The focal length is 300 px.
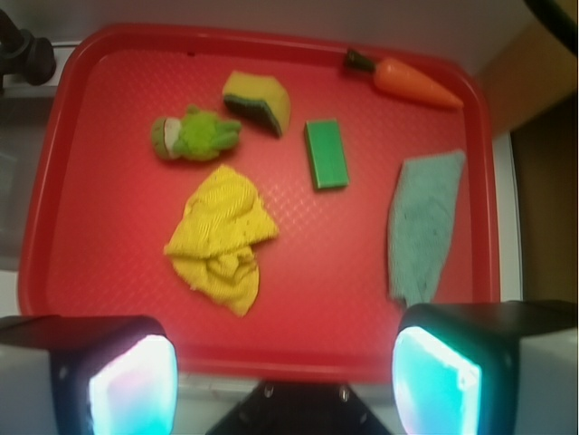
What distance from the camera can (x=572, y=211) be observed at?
0.791ft

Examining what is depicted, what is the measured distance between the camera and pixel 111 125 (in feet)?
0.878

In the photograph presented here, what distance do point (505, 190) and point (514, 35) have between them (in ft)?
0.479

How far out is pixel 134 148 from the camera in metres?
0.265

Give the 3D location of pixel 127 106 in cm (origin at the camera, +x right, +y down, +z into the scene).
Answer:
(-13.8, -10.8, 27.1)

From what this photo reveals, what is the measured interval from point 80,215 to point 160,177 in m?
0.077

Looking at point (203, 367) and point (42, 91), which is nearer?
point (203, 367)

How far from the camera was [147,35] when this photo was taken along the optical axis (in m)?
0.273

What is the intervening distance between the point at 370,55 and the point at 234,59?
0.433 ft

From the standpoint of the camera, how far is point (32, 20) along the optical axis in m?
0.263

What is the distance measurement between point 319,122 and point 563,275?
0.261 metres

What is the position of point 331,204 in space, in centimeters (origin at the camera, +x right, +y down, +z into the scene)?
(5.1, -1.6, 26.8)

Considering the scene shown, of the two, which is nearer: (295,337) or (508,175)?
(295,337)

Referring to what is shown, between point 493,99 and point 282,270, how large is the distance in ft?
0.881

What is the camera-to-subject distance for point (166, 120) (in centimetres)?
23.9

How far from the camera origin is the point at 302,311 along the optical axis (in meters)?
0.252

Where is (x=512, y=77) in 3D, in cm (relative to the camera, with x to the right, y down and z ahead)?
(21.9, -13.3, 25.2)

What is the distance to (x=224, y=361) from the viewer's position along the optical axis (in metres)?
0.234

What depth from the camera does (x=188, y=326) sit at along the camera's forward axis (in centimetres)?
24.4

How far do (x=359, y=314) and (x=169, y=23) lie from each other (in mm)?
322
